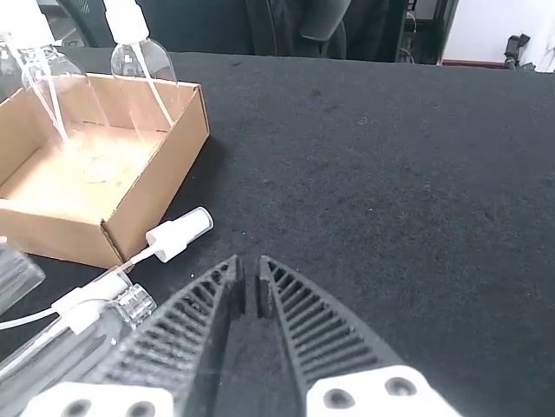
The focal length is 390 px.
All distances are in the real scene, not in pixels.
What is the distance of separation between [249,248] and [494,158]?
22.0 centimetres

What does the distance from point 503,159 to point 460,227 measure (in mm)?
88

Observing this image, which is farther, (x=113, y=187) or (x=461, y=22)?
(x=461, y=22)

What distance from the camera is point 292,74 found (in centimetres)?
43.8

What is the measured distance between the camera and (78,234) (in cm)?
27.2

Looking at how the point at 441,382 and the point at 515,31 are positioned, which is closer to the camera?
the point at 441,382

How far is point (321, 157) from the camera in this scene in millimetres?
348

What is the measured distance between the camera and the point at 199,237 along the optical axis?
0.307 metres

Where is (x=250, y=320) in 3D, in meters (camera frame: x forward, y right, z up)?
(0.257, -0.013, -0.074)

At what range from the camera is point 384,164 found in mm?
337

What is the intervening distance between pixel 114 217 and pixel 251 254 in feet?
0.322

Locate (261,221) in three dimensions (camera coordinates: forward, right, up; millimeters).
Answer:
(305, -7, -13)

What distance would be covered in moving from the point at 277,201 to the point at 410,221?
103 millimetres

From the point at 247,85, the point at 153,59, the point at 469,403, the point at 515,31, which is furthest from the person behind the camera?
the point at 515,31

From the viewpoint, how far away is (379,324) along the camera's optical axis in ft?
0.801

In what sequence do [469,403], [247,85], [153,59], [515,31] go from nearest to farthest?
1. [469,403]
2. [153,59]
3. [247,85]
4. [515,31]

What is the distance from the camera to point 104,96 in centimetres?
39.2

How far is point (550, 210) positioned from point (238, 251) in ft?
0.767

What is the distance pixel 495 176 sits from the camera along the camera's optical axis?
32.1 cm

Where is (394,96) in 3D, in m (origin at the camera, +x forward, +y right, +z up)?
(0.396, 0.123, 0.108)

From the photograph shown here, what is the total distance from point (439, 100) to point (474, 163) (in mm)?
90

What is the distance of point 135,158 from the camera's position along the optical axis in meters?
0.379

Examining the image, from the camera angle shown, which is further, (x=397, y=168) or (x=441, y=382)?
(x=397, y=168)
